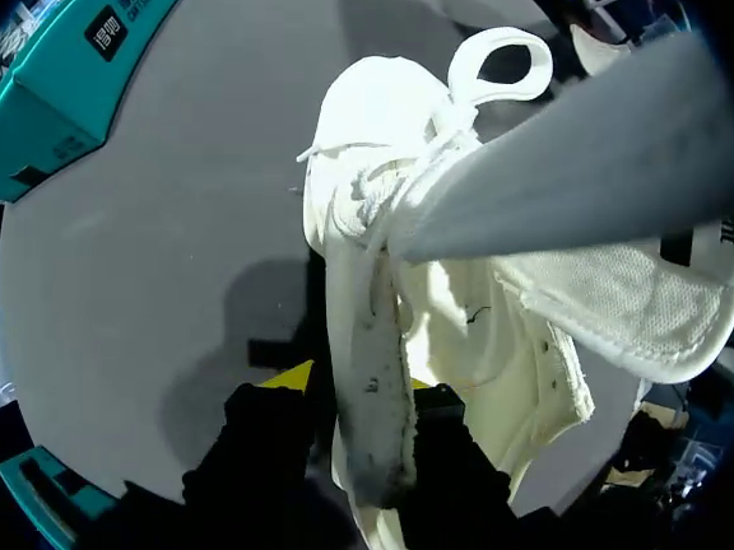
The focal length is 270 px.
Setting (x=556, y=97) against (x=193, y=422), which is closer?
(x=193, y=422)

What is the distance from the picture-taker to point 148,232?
5.72 inches

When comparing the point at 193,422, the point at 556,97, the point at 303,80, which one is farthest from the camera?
the point at 556,97

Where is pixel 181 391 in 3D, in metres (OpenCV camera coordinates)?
(-0.129, 0.084, 0.144)

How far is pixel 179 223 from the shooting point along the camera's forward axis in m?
0.149

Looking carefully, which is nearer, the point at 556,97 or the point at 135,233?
the point at 135,233

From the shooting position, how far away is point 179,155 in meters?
0.150

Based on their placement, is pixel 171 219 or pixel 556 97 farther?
pixel 556 97

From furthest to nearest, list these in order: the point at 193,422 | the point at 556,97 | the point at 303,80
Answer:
the point at 556,97
the point at 303,80
the point at 193,422

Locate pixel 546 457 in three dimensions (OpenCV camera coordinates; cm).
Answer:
(17.6, 18.0, 17.3)

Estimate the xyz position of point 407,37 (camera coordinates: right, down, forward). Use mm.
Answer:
(40, -221, 177)

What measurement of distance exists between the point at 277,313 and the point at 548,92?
34.0 centimetres

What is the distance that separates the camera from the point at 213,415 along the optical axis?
14.6 cm

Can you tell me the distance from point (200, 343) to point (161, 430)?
0.096m

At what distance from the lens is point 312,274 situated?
0.520ft

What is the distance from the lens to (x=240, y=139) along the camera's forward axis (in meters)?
0.156

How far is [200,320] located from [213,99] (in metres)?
0.169

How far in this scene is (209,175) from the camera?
0.501 ft

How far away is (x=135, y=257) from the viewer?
143 mm

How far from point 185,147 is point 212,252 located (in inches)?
3.49

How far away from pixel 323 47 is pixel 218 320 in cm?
23.0

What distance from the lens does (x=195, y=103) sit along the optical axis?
0.499 ft
